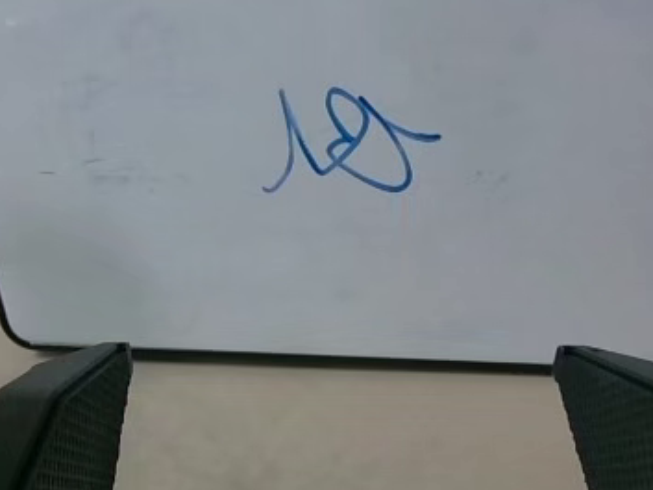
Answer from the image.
how far away is the scribble seen at (346, 150) from the camera in this shot
A) 25.1 cm
B) 36.9 cm
A

From this vantage point, how far off is the point at (537, 106)?
A) 4.4 cm
B) 23.6 cm
C) 13.5 cm
D) 7.7 cm
B

Could you estimate how far the point at (256, 396) is from the camera?
A) 27.6 cm
B) 40.1 cm
A

